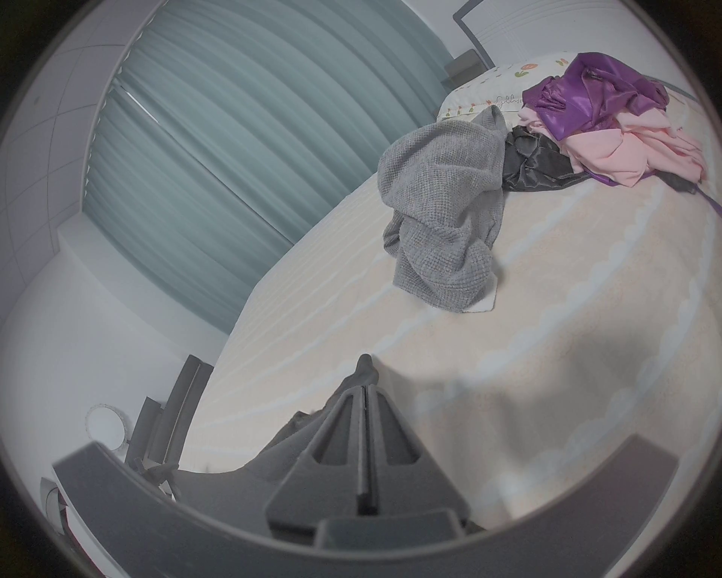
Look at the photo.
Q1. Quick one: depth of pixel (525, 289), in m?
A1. Approx. 0.13 m.

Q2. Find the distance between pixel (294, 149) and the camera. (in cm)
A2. Approx. 103 cm.

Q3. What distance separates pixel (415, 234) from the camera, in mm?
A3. Approx. 171 mm.

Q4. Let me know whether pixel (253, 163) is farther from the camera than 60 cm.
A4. Yes.

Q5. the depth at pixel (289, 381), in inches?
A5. Approx. 11 in.

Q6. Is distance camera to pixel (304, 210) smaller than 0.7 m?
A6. No.

